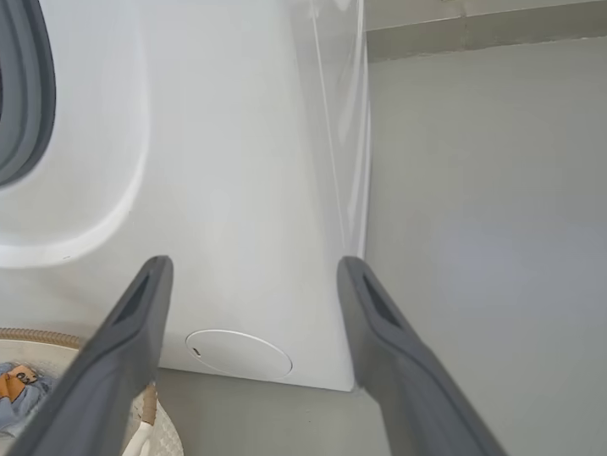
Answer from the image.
Q1. In the actual world, point (422, 2) is how far from point (178, 364)? Roughly is fine.
A1. Approximately 86 cm.

Q2. Please compare point (328, 145) and point (587, 380) and say which is nearer to the camera.
A2. Point (328, 145) sits closer.

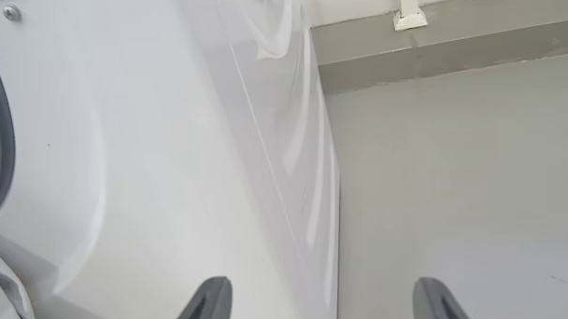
Q3. In the actual world, point (170, 35) is how far from point (455, 19)? Roughly is fine.
A3. Approximately 93 cm.

Q4. Please compare point (348, 4) and point (348, 173) and say which is nearer to the camera.
A4. Point (348, 173) sits closer.

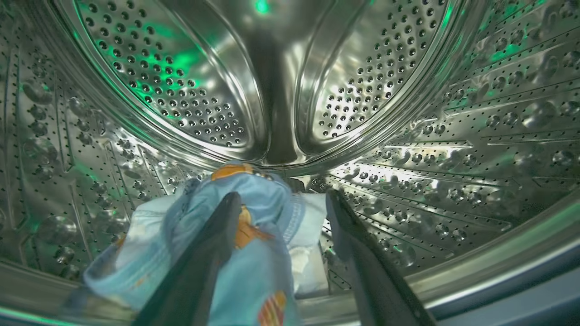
Q5. In the actual world, the steel drum at (362, 68) is how far from point (508, 269)? Roughly is fine.
A5. Approximately 26 cm.

Q6. Please compare the steel drum at (362, 68) and point (518, 204) and say which is nearer to the camera.
A6. Point (518, 204) sits closer.

